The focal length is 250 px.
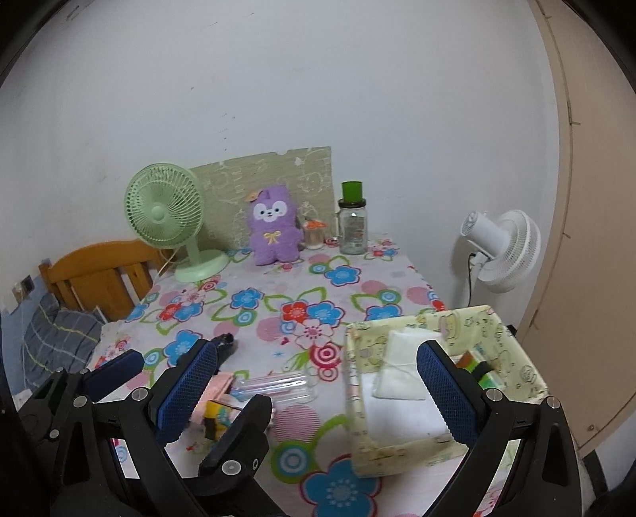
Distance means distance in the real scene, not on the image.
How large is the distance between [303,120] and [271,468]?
29.76 inches

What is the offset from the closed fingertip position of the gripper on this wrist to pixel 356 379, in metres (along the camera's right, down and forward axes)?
(0.035, 0.060, 0.074)

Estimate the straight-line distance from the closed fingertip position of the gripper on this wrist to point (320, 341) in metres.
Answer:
0.27

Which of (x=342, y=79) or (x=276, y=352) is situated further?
(x=342, y=79)

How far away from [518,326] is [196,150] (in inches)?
69.75

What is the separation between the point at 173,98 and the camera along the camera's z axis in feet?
1.67

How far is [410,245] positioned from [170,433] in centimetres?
84.6

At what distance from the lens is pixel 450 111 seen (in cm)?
57.5

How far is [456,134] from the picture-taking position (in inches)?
24.18

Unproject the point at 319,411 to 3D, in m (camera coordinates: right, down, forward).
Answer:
(0.004, 0.175, 0.274)

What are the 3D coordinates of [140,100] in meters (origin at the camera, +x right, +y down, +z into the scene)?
(-0.566, -0.555, 0.482)

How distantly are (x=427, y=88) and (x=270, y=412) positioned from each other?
856 millimetres

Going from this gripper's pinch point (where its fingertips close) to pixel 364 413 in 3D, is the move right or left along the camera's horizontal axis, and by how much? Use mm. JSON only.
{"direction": "right", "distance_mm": 38}

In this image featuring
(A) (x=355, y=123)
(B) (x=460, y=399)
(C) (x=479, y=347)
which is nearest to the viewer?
(B) (x=460, y=399)

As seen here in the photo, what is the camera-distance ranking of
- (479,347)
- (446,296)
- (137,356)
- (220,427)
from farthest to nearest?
(446,296), (479,347), (220,427), (137,356)

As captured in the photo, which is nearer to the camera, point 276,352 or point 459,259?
point 276,352

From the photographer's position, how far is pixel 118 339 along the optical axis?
39.7 cm

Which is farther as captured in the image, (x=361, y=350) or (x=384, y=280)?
(x=384, y=280)

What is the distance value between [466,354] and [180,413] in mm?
301

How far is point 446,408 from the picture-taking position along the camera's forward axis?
7.5 cm

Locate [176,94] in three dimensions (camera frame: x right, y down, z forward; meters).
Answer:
(-0.421, -0.540, 0.502)

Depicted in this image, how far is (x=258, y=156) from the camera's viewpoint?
64.0 cm

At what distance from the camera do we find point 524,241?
51.2cm

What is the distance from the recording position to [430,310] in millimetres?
419

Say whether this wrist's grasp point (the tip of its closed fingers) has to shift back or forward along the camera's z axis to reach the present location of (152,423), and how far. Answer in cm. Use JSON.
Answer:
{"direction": "back", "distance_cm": 7.3}

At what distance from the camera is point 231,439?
0.07 m

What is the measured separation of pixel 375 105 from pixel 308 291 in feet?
1.84
